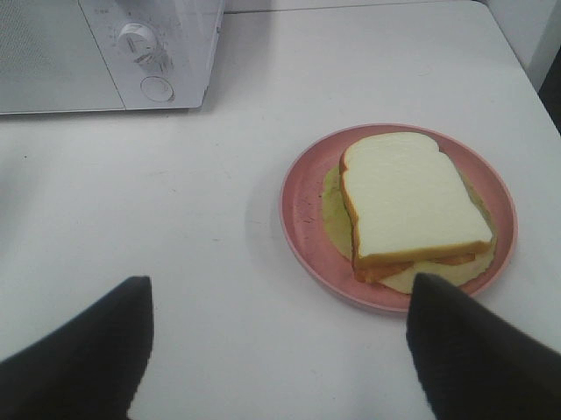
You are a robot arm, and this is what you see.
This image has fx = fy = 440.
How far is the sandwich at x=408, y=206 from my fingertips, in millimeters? ~265 millimeters
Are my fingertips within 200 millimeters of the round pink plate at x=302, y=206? No
